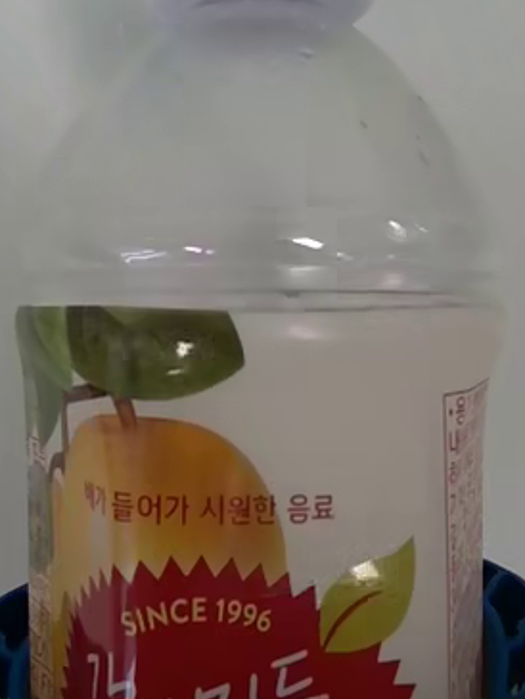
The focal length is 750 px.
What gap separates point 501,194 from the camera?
0.183 meters

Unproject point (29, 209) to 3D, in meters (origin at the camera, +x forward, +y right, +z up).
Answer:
(0.172, -0.053, 0.032)

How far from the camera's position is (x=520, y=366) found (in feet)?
0.572

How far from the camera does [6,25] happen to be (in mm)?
181

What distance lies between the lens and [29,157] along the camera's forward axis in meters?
0.175

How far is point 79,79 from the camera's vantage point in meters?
0.180

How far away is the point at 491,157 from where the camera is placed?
0.185m

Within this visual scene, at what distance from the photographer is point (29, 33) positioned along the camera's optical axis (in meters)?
0.181

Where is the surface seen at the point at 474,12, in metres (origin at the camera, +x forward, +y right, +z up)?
(0.194, 0.056, 0.088)

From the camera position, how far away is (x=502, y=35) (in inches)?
7.59

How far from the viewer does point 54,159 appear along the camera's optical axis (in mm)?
175
